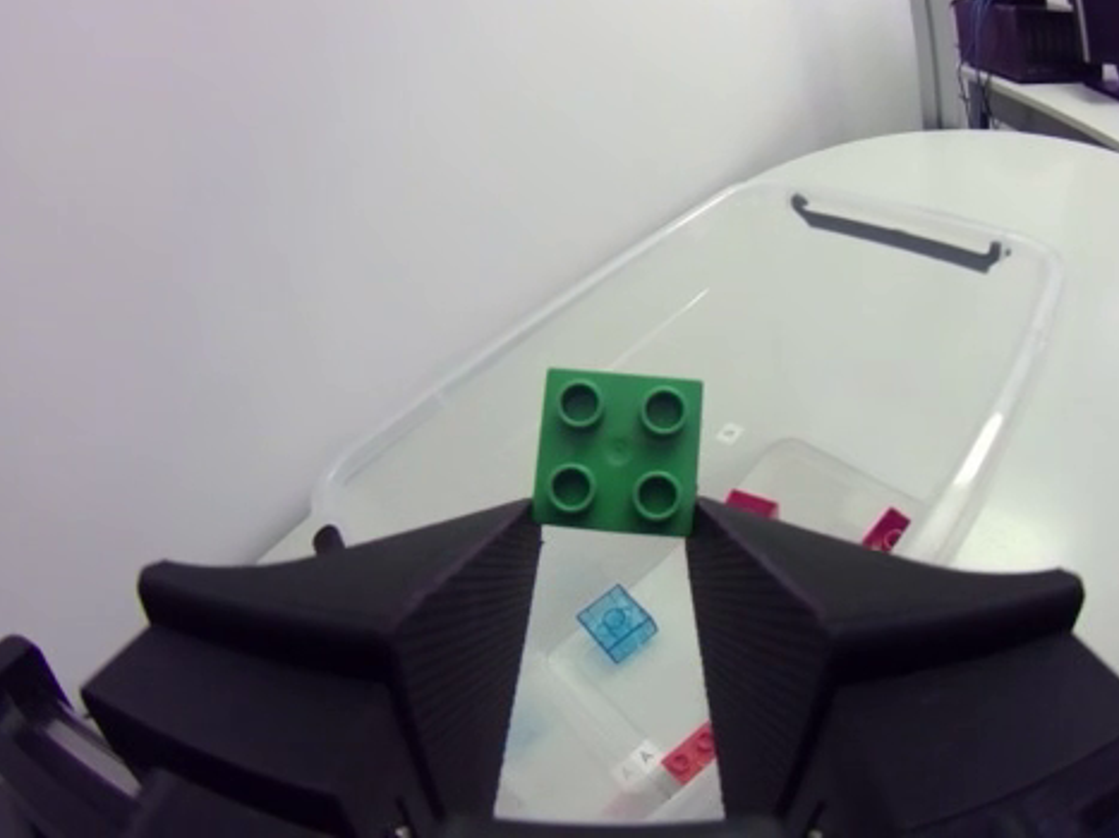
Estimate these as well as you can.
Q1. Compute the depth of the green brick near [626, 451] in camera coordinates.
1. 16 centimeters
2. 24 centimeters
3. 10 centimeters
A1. 3

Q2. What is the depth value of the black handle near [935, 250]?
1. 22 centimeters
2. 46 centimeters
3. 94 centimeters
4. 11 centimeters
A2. 1

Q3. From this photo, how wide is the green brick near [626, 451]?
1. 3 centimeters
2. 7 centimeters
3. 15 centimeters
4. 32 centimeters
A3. 1

